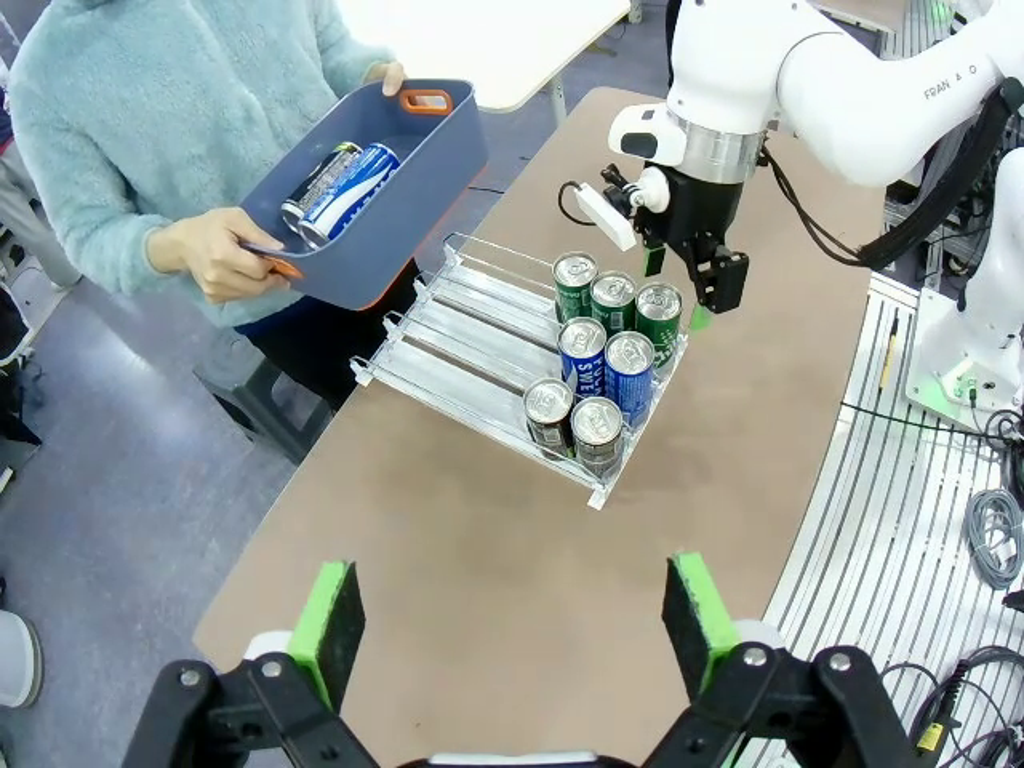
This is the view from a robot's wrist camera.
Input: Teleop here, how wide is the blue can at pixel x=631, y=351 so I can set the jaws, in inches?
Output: approximately 2.0in
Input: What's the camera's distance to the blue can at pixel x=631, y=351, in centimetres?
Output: approximately 58.0cm
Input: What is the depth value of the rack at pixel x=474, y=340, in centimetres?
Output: approximately 78.2cm
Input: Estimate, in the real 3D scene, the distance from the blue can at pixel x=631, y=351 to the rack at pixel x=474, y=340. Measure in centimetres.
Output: approximately 26.7cm
